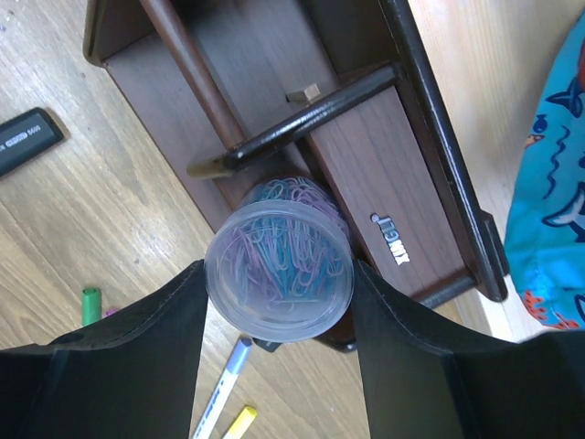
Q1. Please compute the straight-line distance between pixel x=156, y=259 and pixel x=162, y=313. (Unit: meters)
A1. 0.199 meters

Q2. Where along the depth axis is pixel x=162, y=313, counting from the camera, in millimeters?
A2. 92 millimeters

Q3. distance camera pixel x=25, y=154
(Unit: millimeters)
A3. 229 millimeters

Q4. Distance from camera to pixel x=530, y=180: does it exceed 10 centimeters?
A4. Yes

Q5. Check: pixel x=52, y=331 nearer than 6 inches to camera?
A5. No

